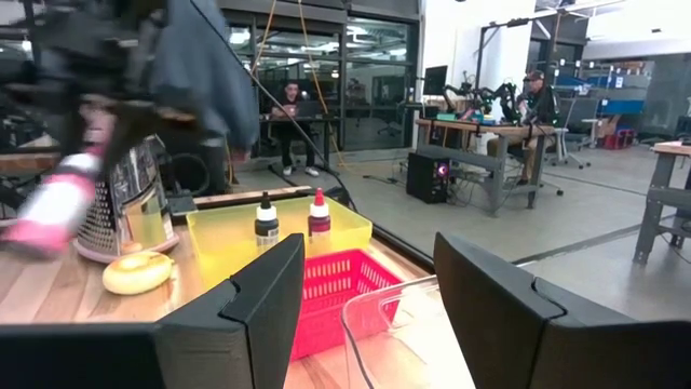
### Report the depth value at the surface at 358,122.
199.7 in

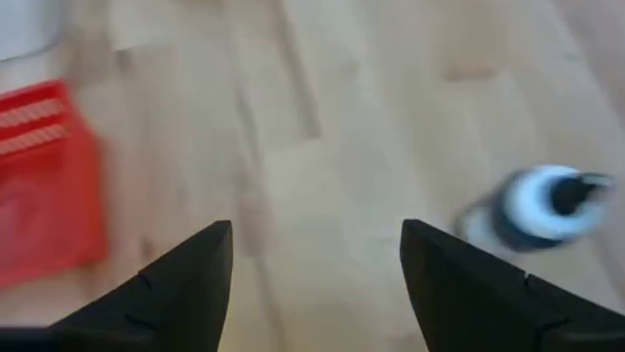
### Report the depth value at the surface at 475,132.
10.9 in

